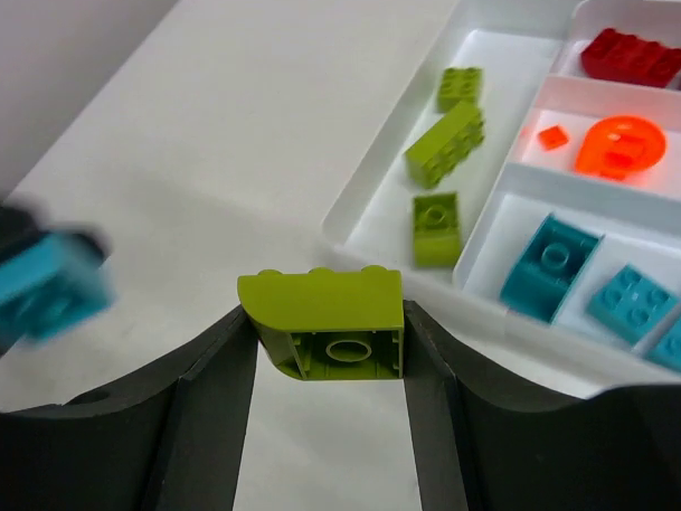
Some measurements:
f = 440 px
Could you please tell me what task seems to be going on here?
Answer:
Toy building bricks seem to be being sorted by colour into a divided tray.
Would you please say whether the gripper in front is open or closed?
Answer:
Closed around an object
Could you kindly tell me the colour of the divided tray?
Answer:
The divided tray is white.
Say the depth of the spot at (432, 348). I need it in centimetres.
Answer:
Around 9.8 cm.
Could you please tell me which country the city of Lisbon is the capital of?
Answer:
Lisbon is the capital of Portugal.
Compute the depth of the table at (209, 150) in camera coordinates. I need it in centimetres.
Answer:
Around 43.8 cm.
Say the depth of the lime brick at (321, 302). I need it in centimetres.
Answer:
Around 12.1 cm.
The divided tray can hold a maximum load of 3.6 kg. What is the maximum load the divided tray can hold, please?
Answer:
The divided tray can hold a maximum load of 3.6 kg.
